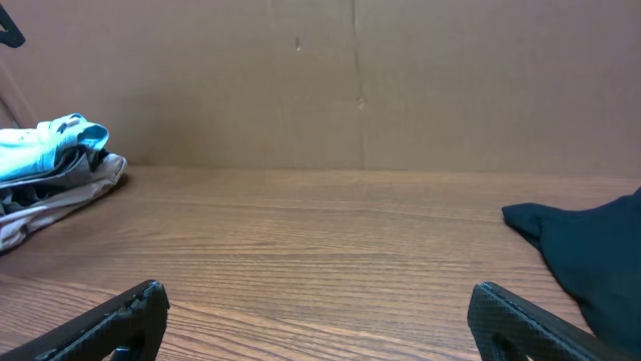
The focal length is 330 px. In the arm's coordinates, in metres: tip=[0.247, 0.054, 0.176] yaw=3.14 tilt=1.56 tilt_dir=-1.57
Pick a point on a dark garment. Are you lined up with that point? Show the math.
Dark garment: at (586, 241)
Going straight down, the gripper lands: below the picture
Error right in the picture ≈ 0.277 m
Error up in the picture ≈ 0.217 m
Picture right, in the arm's axes = (cos(yaw), sin(yaw)) = (cos(3.14), sin(3.14)) = (-1.000, 0.002)
Picture up, in the arm's axes = (-sin(yaw), cos(yaw)) = (-0.002, -1.000)
Move = error right × picture right + error up × picture up = 0.277 × (-1.000, 0.002) + 0.217 × (-0.002, -1.000) = (-0.277, -0.216) m
Goal = tip + move = (0.247, 0.054) + (-0.277, -0.216) = (-0.030, -0.162) m
Length of the move = √((-0.277)² + (-0.216)²) = 0.351 m
Lined up (within 0.02 m)? 0.351 ≥ 0.02, so no
